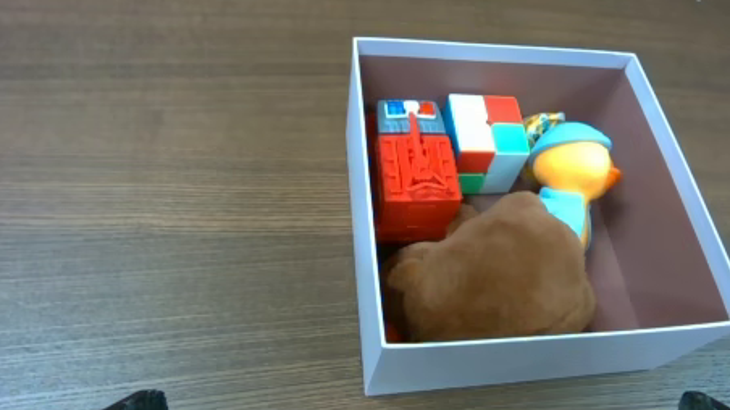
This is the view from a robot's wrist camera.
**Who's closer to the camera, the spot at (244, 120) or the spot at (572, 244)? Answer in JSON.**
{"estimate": "spot at (572, 244)"}

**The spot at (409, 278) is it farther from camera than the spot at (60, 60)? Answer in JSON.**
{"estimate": false}

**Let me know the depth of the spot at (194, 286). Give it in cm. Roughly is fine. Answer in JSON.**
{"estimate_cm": 33}

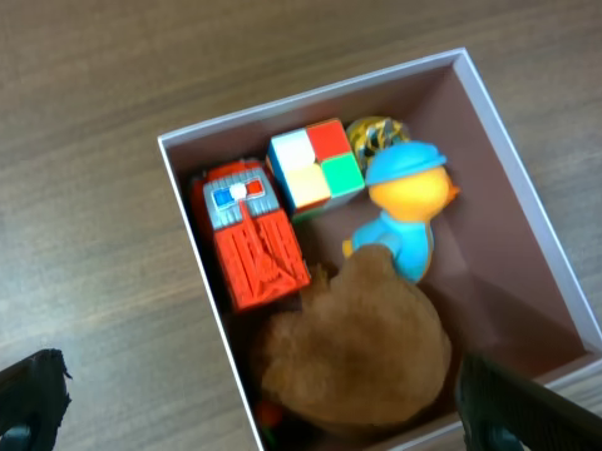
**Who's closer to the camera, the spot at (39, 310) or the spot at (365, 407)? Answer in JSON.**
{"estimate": "spot at (365, 407)"}

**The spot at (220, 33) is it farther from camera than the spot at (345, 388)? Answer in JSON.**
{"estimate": true}

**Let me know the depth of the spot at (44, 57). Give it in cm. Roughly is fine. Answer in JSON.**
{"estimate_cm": 31}

